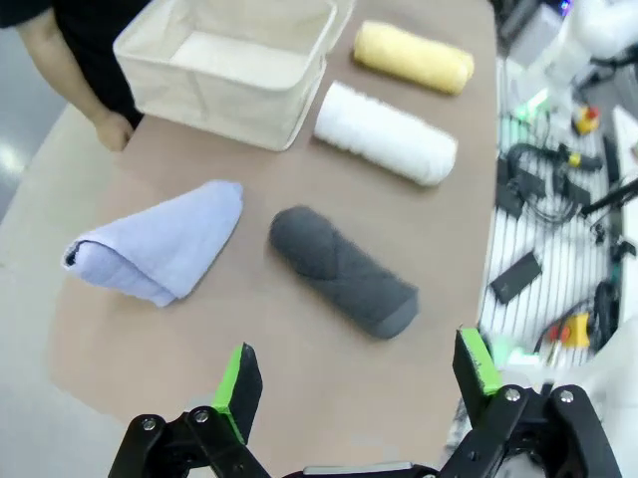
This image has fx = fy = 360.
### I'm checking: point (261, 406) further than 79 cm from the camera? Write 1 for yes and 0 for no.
0

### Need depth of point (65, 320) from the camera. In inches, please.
Around 16.4 in

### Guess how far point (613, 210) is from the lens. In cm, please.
Around 80.1 cm

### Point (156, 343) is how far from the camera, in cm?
Around 43.3 cm

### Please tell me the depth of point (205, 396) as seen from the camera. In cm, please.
Around 42.5 cm

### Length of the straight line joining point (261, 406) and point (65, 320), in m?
Around 0.304 m

